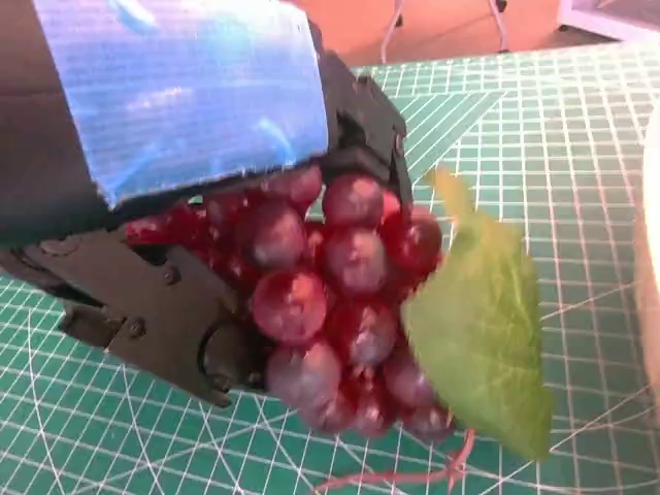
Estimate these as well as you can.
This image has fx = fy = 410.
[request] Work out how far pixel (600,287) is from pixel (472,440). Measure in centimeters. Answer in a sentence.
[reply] The vector from pixel (600,287) to pixel (472,440) has a length of 7.7 cm.
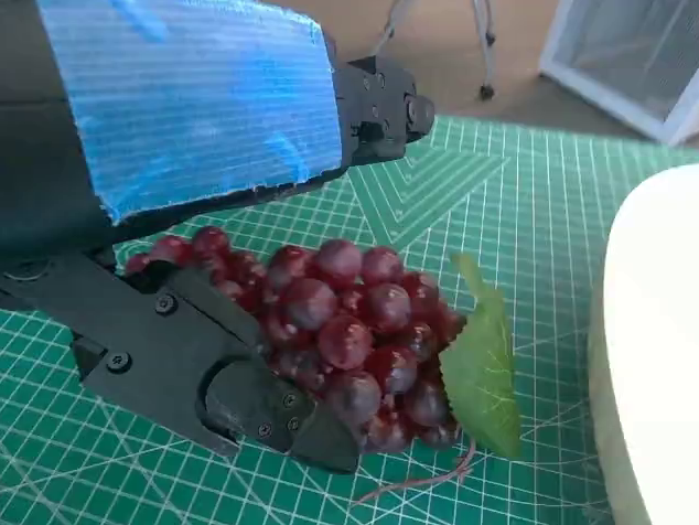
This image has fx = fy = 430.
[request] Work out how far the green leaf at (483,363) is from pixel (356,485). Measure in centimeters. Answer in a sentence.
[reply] The vector from the green leaf at (483,363) to pixel (356,485) has a length of 7.4 cm.
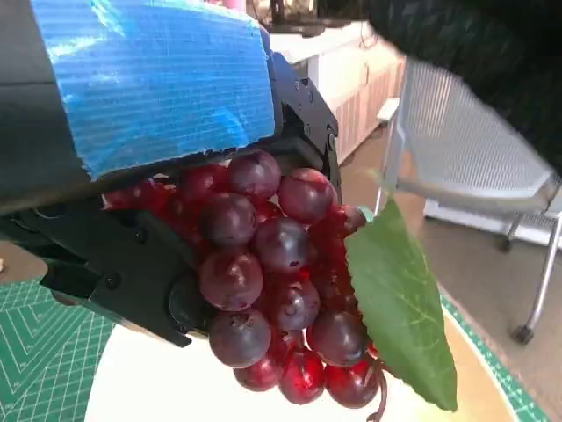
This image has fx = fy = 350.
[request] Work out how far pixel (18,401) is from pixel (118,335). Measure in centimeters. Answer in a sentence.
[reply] The vector from pixel (18,401) to pixel (118,335) has a length of 13.3 cm.
